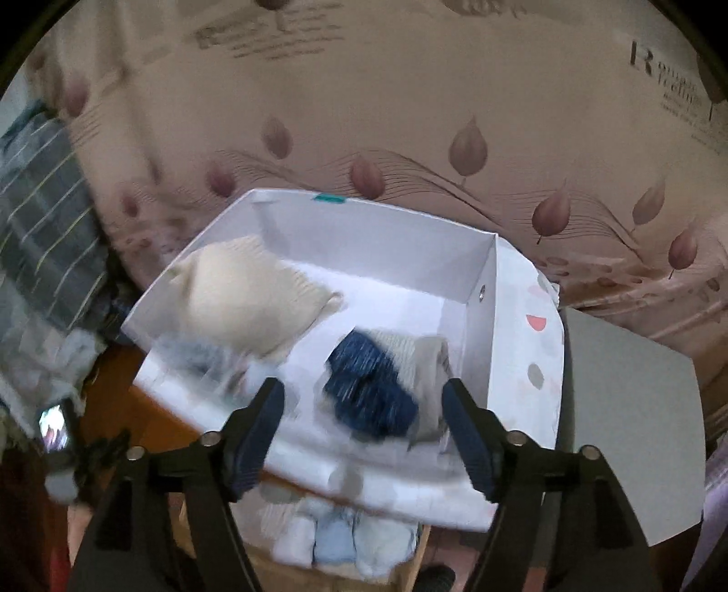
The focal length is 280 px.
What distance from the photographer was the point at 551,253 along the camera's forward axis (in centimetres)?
39.0

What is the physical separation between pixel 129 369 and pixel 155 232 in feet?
2.195

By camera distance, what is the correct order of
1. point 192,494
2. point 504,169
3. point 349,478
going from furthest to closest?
point 504,169
point 349,478
point 192,494

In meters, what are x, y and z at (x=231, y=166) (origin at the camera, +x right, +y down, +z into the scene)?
(-0.227, -0.245, 0.399)

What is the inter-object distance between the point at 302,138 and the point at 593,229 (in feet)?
1.512

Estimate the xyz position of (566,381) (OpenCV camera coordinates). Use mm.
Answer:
(307, 110, 332)

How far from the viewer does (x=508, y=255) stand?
1.355ft

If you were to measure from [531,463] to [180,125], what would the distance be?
60.1cm

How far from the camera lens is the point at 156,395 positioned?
0.267 metres

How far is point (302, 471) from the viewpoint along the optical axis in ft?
0.755

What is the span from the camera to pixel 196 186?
0.432 m

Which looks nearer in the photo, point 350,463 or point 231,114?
point 350,463

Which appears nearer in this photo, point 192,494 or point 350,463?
point 192,494

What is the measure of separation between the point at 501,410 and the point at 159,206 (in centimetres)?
70.7

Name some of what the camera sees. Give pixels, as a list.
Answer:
- white box (482,328)

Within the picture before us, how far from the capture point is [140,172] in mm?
404

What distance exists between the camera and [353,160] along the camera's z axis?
1.183 ft

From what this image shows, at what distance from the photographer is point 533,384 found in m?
0.283
